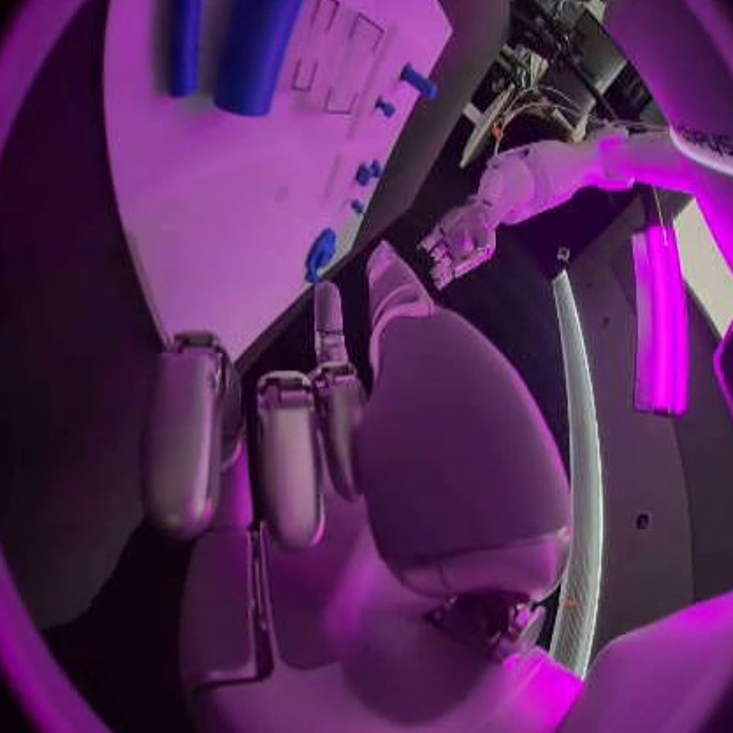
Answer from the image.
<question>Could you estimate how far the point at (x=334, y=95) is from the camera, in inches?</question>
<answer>It's 5.4 in away.</answer>
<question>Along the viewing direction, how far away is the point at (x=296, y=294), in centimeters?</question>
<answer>Around 38.3 cm.</answer>
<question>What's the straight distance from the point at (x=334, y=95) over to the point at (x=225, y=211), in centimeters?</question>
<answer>Around 11.1 cm.</answer>
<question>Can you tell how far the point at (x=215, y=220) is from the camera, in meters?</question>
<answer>I'd estimate 0.144 m.</answer>
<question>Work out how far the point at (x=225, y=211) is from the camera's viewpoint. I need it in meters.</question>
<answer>Its depth is about 0.148 m.</answer>
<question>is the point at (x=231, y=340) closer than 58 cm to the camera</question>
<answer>yes</answer>
